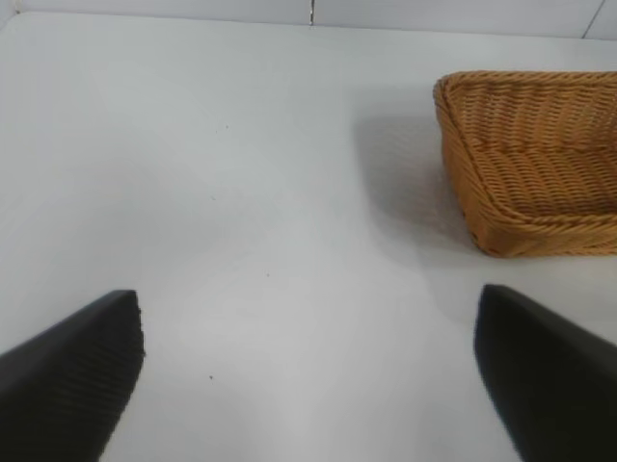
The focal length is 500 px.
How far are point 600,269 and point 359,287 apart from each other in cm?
21.9

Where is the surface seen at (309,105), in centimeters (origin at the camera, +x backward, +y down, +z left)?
(-57.1, -13.0, 0.5)

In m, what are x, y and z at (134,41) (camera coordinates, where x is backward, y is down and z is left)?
(-0.623, -0.220, 0.224)

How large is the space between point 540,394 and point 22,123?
1.838 feet

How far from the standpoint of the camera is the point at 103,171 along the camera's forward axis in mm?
485

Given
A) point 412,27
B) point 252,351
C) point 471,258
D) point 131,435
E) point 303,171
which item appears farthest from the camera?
point 412,27

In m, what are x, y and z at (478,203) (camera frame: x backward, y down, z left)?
(-0.394, -0.012, -0.129)

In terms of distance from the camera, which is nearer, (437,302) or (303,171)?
(437,302)

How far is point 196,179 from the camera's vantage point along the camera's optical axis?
0.488 meters

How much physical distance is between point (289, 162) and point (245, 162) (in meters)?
0.045

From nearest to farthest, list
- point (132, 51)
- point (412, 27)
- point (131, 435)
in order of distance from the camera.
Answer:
point (131, 435), point (132, 51), point (412, 27)

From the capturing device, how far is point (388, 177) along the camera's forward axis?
50.9 centimetres

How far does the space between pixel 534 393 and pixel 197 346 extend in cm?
31.8

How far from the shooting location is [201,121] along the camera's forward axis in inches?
21.27

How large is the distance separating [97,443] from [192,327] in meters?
0.295

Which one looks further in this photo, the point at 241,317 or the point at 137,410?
the point at 241,317

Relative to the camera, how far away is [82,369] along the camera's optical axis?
0.313 ft

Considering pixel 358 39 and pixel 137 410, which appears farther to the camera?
pixel 358 39

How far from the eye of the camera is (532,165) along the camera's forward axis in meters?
0.516

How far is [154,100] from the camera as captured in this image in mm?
556

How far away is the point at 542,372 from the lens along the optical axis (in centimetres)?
9.5

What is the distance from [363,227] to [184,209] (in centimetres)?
16.8

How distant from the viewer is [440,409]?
14.22 inches
